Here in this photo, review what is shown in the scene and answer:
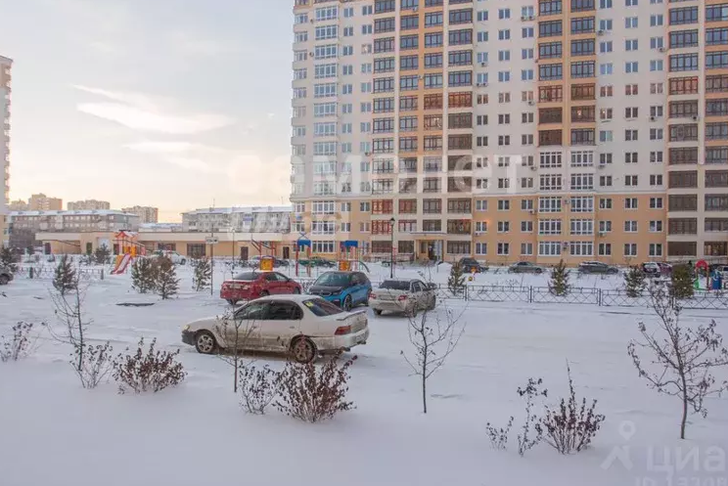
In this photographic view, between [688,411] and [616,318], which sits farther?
[616,318]

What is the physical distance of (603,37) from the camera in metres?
61.5

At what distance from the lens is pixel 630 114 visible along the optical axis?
6115 cm

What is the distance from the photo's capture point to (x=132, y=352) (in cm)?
1260

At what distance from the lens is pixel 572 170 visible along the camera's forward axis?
6220cm

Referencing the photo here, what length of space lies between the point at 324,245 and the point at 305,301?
60415 mm

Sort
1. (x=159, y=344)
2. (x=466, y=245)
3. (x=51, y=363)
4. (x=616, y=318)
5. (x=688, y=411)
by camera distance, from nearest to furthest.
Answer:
(x=688, y=411)
(x=51, y=363)
(x=159, y=344)
(x=616, y=318)
(x=466, y=245)

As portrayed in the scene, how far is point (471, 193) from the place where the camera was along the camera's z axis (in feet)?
217

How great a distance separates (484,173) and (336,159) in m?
20.0

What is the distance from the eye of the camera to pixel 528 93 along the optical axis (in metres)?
64.1

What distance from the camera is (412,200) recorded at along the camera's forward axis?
6852 centimetres

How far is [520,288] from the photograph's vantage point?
31167 millimetres

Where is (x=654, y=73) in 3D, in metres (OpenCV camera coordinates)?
(33.43, -19.53, 60.30)

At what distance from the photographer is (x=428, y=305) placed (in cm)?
2103

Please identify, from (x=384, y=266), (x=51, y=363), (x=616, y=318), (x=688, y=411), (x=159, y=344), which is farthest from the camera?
(x=384, y=266)

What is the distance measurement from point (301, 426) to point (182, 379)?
131 inches

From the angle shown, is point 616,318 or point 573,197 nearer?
point 616,318

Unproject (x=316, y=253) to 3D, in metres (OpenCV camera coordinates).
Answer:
(-6.46, 1.41, 72.37)

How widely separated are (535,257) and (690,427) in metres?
58.0

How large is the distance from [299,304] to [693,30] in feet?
213

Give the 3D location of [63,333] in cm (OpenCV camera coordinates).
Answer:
(-842, 253, 1495)

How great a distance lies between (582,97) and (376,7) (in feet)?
94.6

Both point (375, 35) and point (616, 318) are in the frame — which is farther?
point (375, 35)
